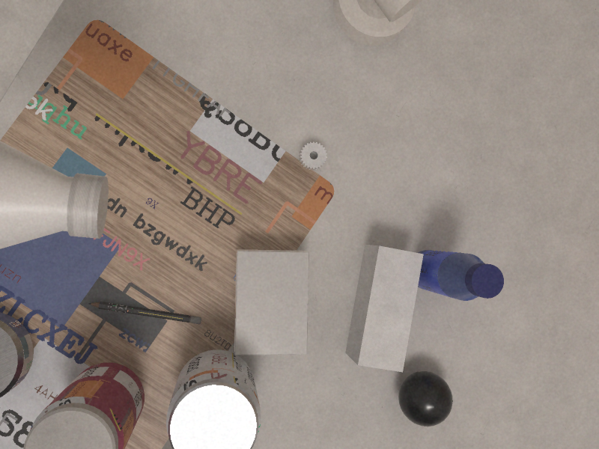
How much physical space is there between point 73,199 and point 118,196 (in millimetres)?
332

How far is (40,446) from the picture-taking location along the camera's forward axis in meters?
0.415

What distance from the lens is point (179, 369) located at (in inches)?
22.36

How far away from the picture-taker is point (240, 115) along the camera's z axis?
581 mm

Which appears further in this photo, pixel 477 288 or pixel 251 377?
pixel 251 377

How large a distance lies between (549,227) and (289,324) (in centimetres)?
33.0

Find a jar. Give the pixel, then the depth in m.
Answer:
(214, 404), 0.455 m

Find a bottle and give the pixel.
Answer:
(459, 275)

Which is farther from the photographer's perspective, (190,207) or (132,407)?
(190,207)

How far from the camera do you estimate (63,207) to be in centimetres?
24.3

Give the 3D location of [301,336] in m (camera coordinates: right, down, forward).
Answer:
(0.002, 0.113, 0.545)

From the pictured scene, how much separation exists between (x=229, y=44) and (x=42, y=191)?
15.27 inches

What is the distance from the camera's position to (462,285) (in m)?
0.487

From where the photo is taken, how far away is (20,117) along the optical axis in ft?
1.802

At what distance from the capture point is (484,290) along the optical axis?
46.8cm

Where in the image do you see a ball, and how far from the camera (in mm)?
(425, 398), 550 mm

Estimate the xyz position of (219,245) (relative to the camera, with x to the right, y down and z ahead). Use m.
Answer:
(-0.085, 0.022, 0.575)

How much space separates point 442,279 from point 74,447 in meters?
0.346

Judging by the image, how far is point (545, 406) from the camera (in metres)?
0.625

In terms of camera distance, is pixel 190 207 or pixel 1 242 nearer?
pixel 1 242

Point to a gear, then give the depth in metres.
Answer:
[317,153], 0.578 metres
